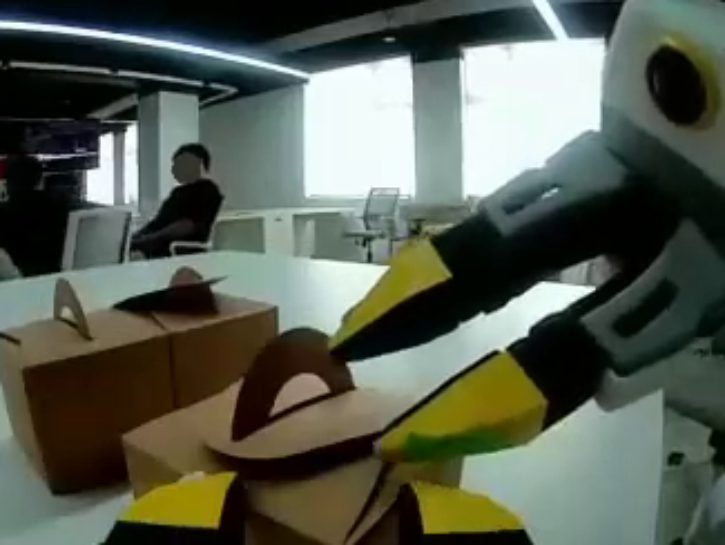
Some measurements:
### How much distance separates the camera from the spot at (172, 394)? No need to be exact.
That's 11 in.

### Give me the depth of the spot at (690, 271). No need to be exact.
I'd say 5 in.

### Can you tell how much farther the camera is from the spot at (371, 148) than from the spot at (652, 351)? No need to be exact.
Around 198 in, I think.

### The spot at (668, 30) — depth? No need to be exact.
4 in or so.

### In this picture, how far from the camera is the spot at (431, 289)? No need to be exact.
The spot at (431, 289) sits about 6 in away.

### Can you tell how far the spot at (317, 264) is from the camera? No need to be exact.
Looks like 43 in.

